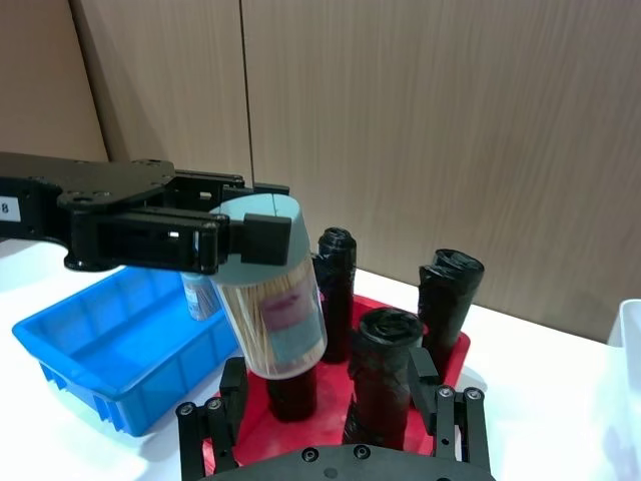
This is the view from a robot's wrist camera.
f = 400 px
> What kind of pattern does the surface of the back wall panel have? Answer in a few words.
Wood grain
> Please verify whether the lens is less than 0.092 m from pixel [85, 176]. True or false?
False
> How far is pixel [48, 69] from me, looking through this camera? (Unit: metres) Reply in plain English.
Roughly 0.726 m from the viewpoint.
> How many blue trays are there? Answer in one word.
One
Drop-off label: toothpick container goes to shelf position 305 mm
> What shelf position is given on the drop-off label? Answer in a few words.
305 mm
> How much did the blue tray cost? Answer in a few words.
Can't tell from the photo
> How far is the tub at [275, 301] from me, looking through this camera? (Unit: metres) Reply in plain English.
Around 0.174 m.
